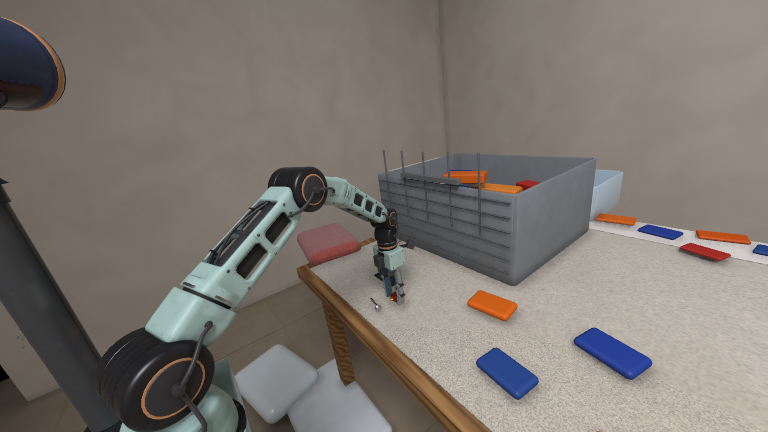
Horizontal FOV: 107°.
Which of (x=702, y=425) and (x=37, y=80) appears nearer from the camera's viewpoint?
(x=37, y=80)

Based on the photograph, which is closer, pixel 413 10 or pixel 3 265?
pixel 3 265

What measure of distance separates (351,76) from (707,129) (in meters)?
2.482

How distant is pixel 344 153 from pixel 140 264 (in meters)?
1.715

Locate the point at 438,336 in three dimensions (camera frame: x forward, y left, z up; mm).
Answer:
(805, -153, -338)

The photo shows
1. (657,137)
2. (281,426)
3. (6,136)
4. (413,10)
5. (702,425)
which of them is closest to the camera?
(702,425)

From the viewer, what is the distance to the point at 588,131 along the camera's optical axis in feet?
7.274

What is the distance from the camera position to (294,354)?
1.676 m

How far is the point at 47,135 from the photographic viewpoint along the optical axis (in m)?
1.572

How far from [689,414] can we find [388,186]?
3.717ft

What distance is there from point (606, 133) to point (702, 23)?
0.712 metres

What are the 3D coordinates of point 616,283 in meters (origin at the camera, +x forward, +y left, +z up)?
(0.919, -0.745, -0.216)

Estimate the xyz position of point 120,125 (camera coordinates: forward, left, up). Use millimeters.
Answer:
(1734, 1592, 547)

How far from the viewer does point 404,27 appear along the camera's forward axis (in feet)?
9.034

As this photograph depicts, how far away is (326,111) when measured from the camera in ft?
8.093

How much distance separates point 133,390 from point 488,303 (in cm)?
81.5

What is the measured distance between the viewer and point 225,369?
22.73 inches

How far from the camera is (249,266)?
0.478 m

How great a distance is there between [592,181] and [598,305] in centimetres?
58.6

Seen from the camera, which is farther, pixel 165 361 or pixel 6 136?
pixel 6 136

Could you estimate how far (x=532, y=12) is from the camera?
2.281 meters

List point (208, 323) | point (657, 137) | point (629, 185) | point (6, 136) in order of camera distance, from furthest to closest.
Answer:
point (629, 185), point (657, 137), point (6, 136), point (208, 323)

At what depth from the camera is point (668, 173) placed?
1.924 meters
